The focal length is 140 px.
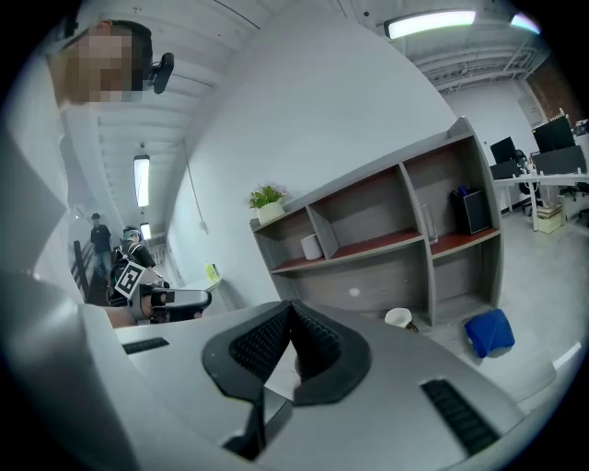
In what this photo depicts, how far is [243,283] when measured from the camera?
1163 mm

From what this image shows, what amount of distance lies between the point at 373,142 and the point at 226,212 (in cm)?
104.6

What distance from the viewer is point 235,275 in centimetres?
121.6

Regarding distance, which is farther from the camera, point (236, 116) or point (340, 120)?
point (236, 116)

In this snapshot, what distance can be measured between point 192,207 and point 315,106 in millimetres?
1672

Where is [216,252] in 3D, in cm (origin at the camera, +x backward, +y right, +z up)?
(-132.2, -81.3, -18.9)

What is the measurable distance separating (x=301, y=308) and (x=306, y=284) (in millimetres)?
665

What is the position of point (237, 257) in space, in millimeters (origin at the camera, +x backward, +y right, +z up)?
(-1099, -477, -190)

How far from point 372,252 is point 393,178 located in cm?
27.5

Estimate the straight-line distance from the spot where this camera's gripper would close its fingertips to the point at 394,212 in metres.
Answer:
0.508

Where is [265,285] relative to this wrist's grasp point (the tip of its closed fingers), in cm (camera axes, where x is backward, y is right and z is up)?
(-87.5, -21.4, -32.7)

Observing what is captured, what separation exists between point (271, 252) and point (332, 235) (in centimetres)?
31.2

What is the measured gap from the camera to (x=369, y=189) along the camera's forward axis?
18.39 inches

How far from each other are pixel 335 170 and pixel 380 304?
0.608m

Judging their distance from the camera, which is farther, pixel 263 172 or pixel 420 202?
pixel 263 172

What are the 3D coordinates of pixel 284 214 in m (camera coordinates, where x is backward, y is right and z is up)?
(-0.528, -0.040, 0.075)

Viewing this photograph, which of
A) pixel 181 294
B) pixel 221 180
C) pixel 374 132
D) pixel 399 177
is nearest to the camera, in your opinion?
pixel 181 294

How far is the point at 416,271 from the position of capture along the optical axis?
42.5 centimetres

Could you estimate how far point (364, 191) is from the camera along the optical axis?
1.567 feet

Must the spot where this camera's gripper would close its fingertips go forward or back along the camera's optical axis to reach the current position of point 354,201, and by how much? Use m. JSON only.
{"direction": "forward", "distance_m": 0.399}

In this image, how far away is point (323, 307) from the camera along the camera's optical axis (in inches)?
3.71

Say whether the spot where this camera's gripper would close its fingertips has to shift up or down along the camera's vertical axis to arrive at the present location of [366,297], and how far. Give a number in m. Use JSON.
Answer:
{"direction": "down", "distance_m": 0.234}

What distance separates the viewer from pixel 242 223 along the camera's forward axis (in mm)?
946

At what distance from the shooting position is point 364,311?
0.573m

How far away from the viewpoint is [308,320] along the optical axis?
0.082 metres

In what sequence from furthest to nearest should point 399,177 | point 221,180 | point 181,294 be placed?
point 221,180 > point 399,177 > point 181,294
